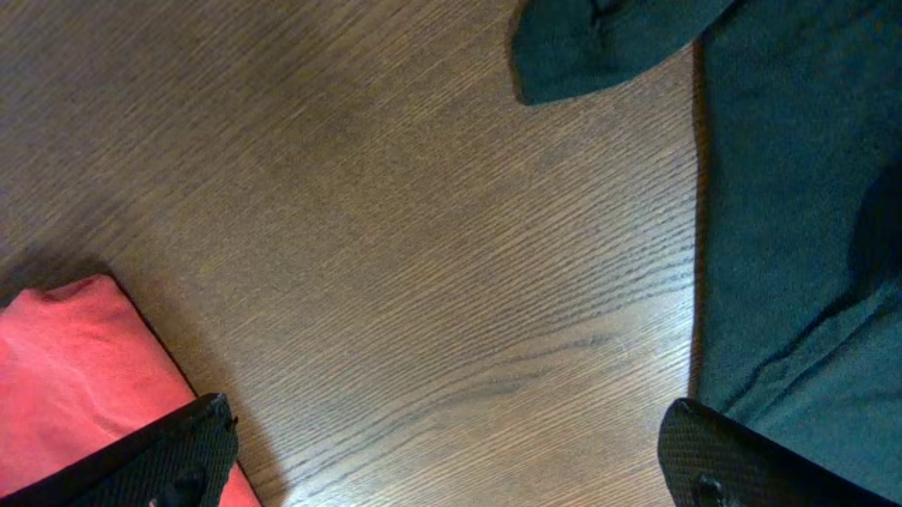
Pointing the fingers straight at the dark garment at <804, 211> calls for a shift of 15.4 centimeters right and 0.6 centimeters up.
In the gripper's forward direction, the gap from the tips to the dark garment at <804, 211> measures 11.5 centimeters.
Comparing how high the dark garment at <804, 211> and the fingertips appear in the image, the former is higher.
